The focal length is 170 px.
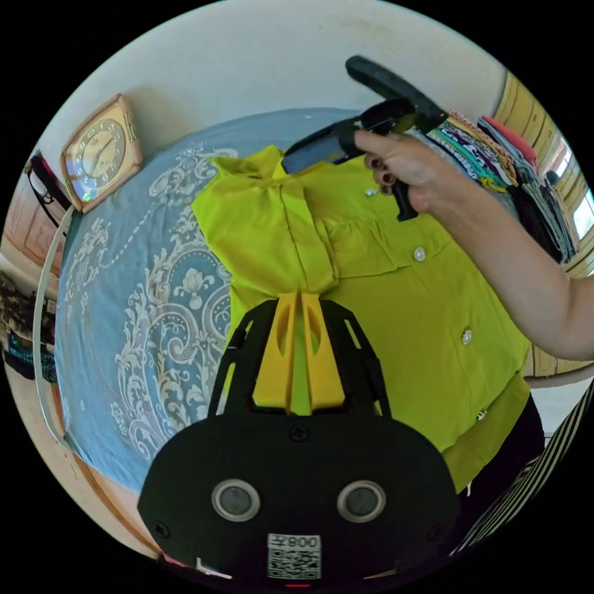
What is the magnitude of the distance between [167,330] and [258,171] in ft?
0.997

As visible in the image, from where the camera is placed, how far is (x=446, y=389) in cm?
16.2

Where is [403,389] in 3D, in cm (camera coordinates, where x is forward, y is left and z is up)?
(16.7, -11.9, -10.1)

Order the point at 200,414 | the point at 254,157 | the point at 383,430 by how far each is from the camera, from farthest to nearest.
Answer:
the point at 254,157, the point at 200,414, the point at 383,430

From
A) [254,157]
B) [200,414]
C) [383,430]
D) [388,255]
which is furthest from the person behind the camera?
[254,157]

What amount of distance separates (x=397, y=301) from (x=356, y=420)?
183 millimetres

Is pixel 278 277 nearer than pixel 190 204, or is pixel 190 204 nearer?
pixel 278 277

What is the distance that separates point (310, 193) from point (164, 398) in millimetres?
366

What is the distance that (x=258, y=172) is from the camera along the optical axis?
259 mm

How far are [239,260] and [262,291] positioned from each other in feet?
0.166

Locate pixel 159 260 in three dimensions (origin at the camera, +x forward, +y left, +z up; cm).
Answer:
(22.5, 23.2, 7.0)

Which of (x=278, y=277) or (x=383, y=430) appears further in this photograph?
(x=278, y=277)

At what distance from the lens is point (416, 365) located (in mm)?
174

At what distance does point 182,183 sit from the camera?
281 millimetres

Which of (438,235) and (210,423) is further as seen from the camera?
(438,235)

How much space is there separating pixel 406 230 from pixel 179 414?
1.353 ft

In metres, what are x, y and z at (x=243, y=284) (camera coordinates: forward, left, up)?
(0.195, 0.067, 0.021)

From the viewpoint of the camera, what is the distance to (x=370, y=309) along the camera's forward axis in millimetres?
195

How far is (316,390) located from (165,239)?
330mm

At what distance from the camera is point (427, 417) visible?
0.154 m

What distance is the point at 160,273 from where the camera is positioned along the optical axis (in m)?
0.218

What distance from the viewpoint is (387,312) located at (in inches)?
7.61

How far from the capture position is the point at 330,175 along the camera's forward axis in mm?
264
